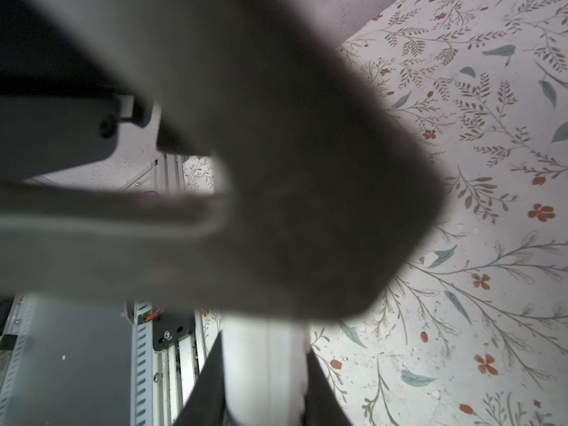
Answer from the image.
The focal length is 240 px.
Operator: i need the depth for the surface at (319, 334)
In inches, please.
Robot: The distance between the lens and the surface at (319, 334) is 10.6 inches.
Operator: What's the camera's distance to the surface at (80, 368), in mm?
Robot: The surface at (80, 368) appears at a camera distance of 389 millimeters.
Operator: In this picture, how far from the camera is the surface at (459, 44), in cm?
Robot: In camera coordinates, the surface at (459, 44) has a depth of 35.2 centimeters.
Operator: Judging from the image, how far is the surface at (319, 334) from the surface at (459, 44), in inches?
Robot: The vector from the surface at (319, 334) to the surface at (459, 44) has a length of 15.9 inches.
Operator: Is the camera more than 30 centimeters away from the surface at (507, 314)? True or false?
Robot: false
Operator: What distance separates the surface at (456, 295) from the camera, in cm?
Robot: The surface at (456, 295) appears at a camera distance of 24.0 centimeters.
